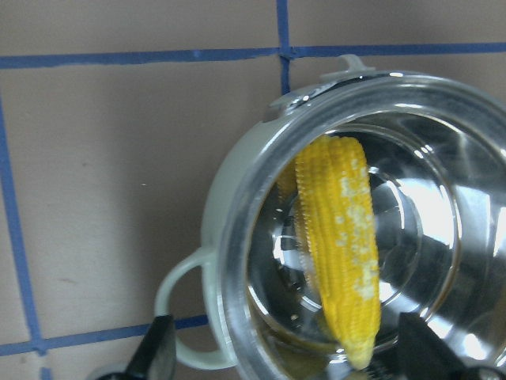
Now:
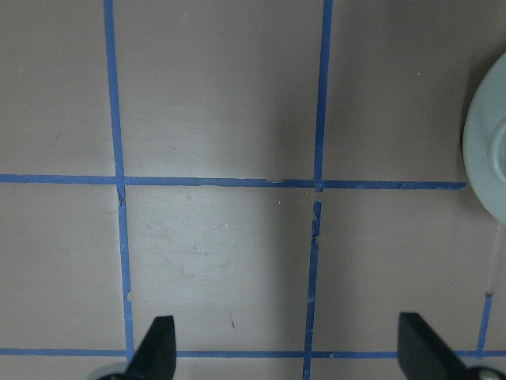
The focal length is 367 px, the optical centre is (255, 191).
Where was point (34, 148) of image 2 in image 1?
out of view
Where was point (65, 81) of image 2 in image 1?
out of view
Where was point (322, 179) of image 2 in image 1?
[38, 335]
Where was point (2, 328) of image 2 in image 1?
out of view
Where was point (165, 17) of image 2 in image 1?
out of view
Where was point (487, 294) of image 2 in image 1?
out of view
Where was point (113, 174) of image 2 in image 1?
out of view
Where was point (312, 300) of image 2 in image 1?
out of view
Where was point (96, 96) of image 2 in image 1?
out of view
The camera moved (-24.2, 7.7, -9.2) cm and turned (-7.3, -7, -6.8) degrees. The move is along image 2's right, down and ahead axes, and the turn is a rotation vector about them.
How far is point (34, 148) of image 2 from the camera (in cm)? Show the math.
Match in image 1: out of view, so can't triangulate
Estimated depth ≈ 43.0 cm
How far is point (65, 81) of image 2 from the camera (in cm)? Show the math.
Match in image 1: out of view, so can't triangulate
Estimated depth ≈ 41.4 cm
